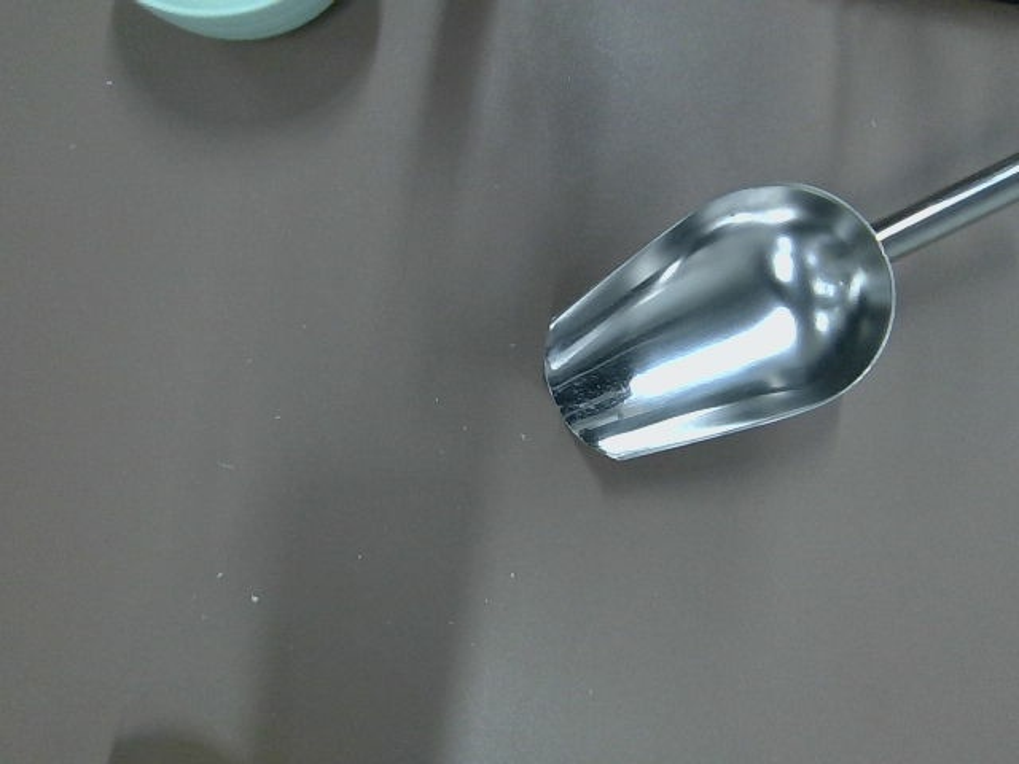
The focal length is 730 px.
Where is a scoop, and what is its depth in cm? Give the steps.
Location: (725, 327)
Edges: (760, 188), (818, 405)
Apparent size = √((818 − 760)² + (405 − 188)²) = 225 px
Real size ≈ 9.7 cm
Distance = focal length × real size ÷ apparent size = 730 × 9.7 ÷ 225 = 31.5 cm
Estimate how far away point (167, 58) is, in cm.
36.9
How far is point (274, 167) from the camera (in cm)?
36.2
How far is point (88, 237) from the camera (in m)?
0.360
